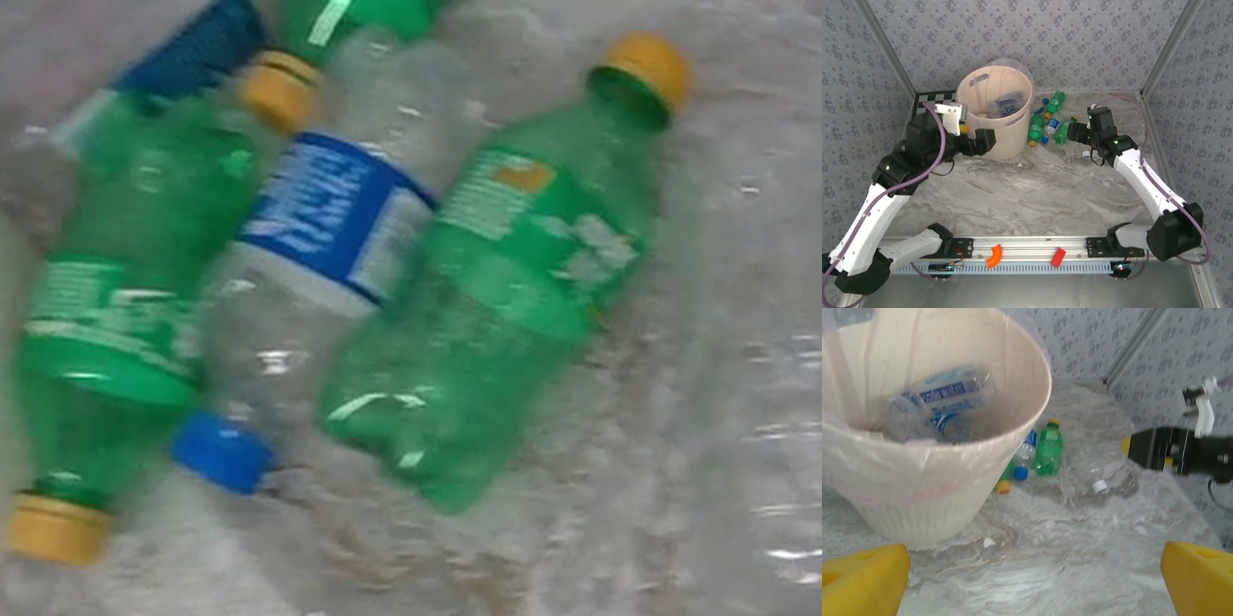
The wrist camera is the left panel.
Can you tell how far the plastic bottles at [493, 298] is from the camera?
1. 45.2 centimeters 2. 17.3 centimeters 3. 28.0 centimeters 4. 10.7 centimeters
3. 28.0 centimeters

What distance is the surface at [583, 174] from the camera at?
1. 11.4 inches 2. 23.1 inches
1. 11.4 inches

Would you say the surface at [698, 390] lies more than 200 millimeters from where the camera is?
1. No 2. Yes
2. Yes

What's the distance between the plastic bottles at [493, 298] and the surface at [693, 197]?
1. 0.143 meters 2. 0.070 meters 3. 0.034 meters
2. 0.070 meters

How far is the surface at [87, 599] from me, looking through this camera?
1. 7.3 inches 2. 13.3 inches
2. 13.3 inches

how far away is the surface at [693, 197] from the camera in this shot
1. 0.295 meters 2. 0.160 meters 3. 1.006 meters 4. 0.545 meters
1. 0.295 meters

